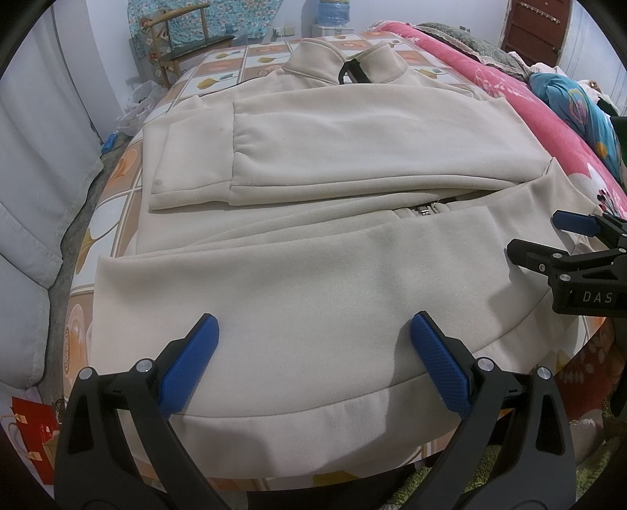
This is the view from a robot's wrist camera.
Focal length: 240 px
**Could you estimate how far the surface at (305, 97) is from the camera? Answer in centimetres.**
20.4 cm

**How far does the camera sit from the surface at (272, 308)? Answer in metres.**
0.117 m

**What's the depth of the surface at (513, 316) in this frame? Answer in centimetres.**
10.7 cm

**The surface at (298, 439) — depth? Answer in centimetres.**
9.0 cm

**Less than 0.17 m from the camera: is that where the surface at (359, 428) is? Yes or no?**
yes

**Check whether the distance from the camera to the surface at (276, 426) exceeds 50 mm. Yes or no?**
yes

